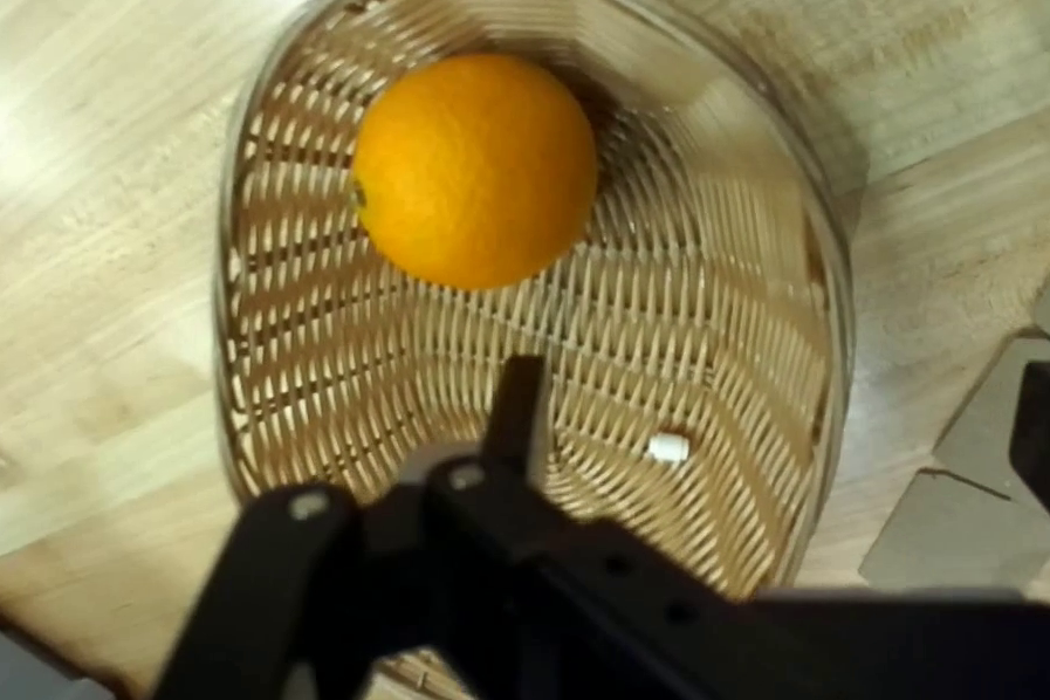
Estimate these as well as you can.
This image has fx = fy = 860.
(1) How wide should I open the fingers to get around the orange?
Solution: 2.1 in
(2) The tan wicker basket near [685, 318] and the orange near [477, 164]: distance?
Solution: 3.5 in
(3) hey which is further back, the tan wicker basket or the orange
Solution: The tan wicker basket
